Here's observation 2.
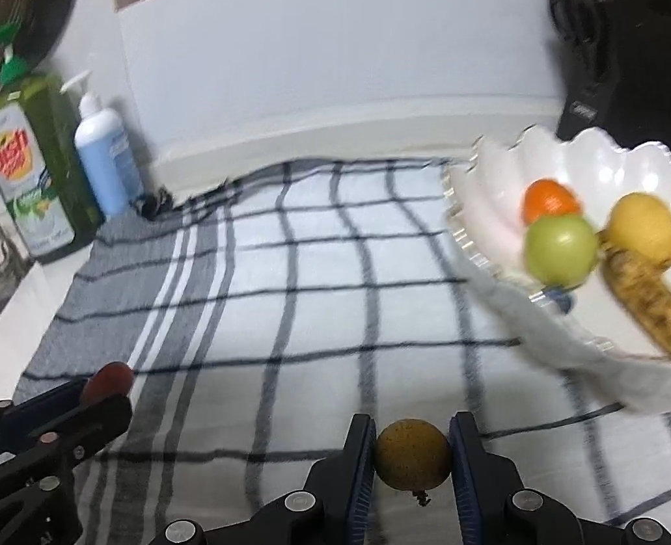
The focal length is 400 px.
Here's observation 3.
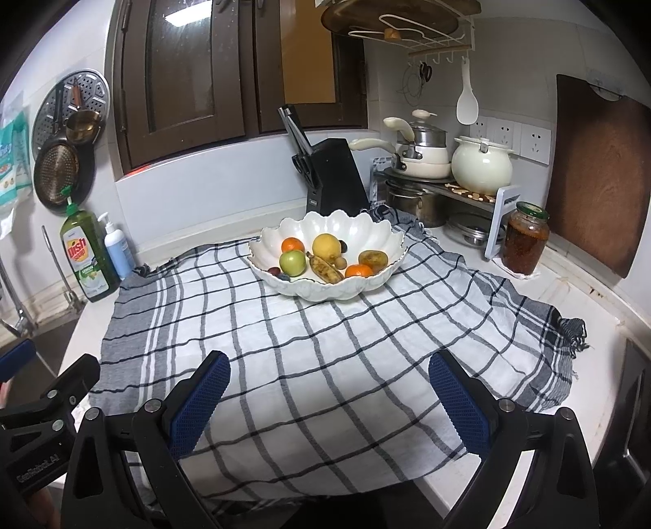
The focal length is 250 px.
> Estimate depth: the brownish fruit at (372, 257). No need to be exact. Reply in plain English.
Estimated at 40 centimeters.
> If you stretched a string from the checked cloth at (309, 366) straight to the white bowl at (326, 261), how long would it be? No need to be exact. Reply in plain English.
Somewhere around 22 centimeters.
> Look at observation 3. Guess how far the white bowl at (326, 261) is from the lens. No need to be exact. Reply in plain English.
The camera is 46 centimeters from the white bowl at (326, 261).
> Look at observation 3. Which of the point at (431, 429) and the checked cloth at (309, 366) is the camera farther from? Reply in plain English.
The checked cloth at (309, 366) sits farther back.
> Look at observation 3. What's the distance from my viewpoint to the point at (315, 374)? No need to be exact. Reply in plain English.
The camera is 29 centimeters from the point at (315, 374).
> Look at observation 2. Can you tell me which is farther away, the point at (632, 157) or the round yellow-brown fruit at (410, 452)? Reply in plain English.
It's the point at (632, 157).
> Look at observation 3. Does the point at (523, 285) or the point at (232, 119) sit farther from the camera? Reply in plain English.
The point at (232, 119), I'd say.
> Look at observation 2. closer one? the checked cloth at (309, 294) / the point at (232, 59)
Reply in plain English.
Closer: the checked cloth at (309, 294)
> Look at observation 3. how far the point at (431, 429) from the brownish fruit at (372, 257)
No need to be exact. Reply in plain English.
Roughly 27 centimeters in a straight line.
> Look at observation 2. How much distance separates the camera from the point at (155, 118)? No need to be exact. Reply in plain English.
44 centimeters, roughly.
